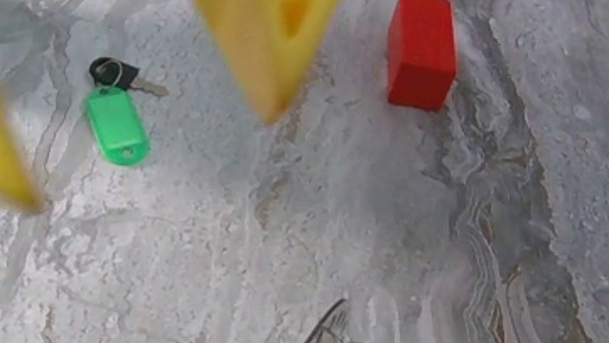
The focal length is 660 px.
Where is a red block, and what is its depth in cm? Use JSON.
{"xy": [420, 31], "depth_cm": 34.8}
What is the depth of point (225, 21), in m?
0.107
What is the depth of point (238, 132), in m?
0.328
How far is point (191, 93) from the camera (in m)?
0.338
